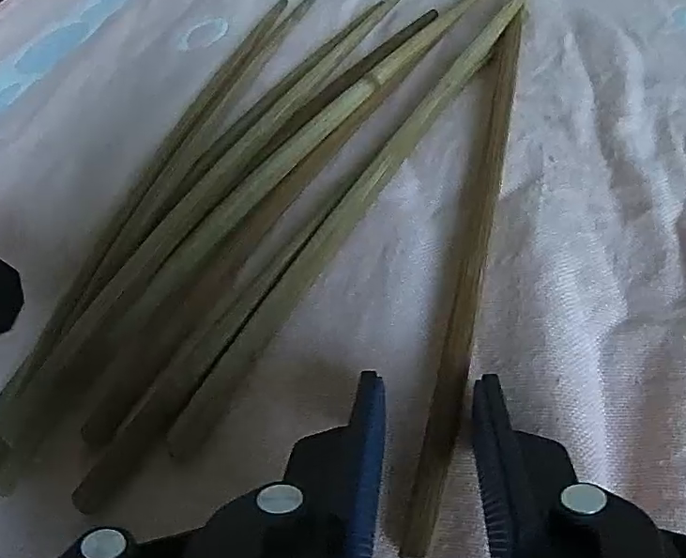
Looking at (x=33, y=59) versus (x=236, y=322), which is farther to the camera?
(x=33, y=59)

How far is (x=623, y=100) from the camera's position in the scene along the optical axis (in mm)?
175

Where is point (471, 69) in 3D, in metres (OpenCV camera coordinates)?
(0.045, -0.076, 0.196)

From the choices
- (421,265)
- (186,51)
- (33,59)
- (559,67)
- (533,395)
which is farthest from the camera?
(33,59)

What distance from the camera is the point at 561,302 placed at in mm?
136

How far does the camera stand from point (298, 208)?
17.8cm

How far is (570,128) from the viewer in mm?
172

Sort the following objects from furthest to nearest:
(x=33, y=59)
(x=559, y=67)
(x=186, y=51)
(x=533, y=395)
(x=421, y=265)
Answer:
(x=33, y=59)
(x=186, y=51)
(x=559, y=67)
(x=421, y=265)
(x=533, y=395)

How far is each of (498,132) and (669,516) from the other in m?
0.122

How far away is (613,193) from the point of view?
0.153 metres

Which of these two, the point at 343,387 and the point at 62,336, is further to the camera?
the point at 62,336

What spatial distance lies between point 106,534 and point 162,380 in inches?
3.06

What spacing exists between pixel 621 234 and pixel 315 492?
0.109 metres

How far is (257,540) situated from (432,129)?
14.7 centimetres

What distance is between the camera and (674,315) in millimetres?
126

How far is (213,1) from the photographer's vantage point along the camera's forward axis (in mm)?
284

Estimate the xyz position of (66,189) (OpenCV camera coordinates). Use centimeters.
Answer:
(-11.2, -3.4, 21.2)

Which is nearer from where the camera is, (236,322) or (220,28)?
(236,322)

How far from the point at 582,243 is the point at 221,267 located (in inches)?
4.04

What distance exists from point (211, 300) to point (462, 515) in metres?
0.091

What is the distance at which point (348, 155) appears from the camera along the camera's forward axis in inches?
7.37

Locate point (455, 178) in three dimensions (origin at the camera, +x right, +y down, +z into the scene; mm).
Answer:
(34, -30, 170)

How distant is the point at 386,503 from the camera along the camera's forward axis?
0.393 ft
